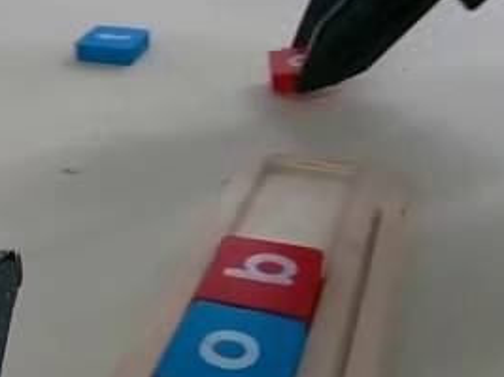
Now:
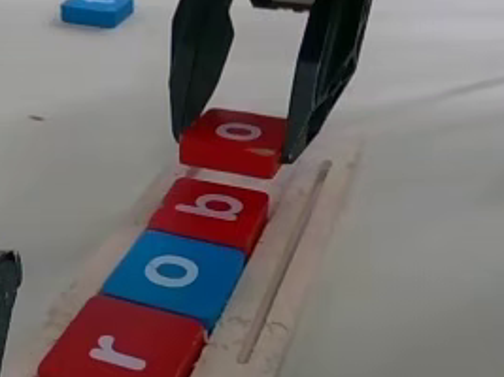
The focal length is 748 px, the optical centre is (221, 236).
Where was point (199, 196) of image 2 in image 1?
[248, 257]
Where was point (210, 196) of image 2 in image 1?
[260, 257]
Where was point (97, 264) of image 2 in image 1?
[144, 341]
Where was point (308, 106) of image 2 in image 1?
moved
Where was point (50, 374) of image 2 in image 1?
out of view
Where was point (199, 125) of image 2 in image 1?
moved
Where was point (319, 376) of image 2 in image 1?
out of view
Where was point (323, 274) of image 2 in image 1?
[387, 337]
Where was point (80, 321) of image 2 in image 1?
out of view
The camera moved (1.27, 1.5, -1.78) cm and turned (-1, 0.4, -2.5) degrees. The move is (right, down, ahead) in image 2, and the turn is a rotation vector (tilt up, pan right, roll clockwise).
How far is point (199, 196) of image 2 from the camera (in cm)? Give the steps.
Same point in image 1: (248, 257)
Lens distortion: small
Corrected for the turn = (248, 257) rotated by (1, -0.4, 2.5) degrees = (242, 245)
Parallax in y = 245 − 196 = 49 px
Pixels from centre = 245 − 236 = 9 px
Depth = (focal length × move down − pixels from centre × move ahead) ÷ parallax = (748 × 1.5 − 9 × (-1.78)) ÷ 49 = (1122 − (-16.02)) ÷ 49 = 1138.02 ÷ 49 = 23.2 cm
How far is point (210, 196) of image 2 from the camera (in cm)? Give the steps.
Same point in image 1: (260, 257)
Lens distortion: small
Corrected for the turn = (260, 257) rotated by (1, -0.4, 2.5) degrees = (254, 246)
Parallax in y = 246 − 196 = 50 px
Pixels from centre = 246 − 236 = 10 px
Depth = (focal length × move down − pixels from centre × move ahead) ÷ parallax = (748 × 1.5 − 10 × (-1.78)) ÷ 50 = (1122 − (-17.8)) ÷ 50 = 1139.8 ÷ 50 = 22.8 cm
